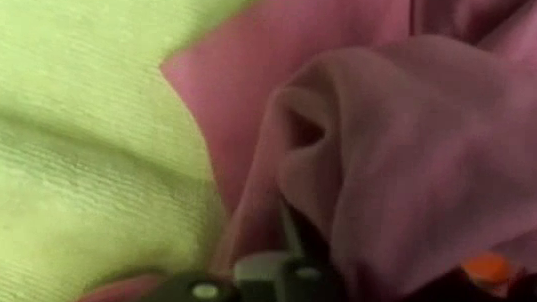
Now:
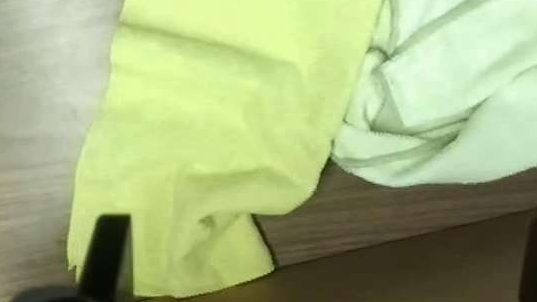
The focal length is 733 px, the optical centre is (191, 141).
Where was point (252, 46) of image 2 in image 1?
[170, 153]
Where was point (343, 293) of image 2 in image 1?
out of view
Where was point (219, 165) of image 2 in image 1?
out of view
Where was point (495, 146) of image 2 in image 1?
out of view
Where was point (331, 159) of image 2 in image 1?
out of view
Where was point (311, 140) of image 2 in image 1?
out of view
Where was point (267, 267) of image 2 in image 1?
out of view
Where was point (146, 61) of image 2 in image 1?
out of view
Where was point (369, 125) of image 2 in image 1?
out of view
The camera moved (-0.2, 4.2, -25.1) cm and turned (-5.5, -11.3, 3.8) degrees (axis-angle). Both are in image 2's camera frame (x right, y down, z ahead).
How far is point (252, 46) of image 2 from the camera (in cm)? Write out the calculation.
Same point in image 1: (170, 153)
Lens distortion: small
With the camera's turn undone = (170, 153) rotated by (5.5, 11.3, -3.8) degrees = (314, 79)
Disparity in x = 314 - 252 = 62 px
Pixels from centre = 314 - 191 = 123 px
Depth = (focal length * move right - pixels from centre * move ahead) / disparity = (733 * (-0.2) - 123 * (-25.1)) / 62 = (-146.6 - (-3087.3)) / 62 = 2940.7 / 62 = 47.4 cm
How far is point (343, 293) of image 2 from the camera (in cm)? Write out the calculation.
Same point in image 1: out of view, so can't triangulate
Depth by eye: about 47.1 cm
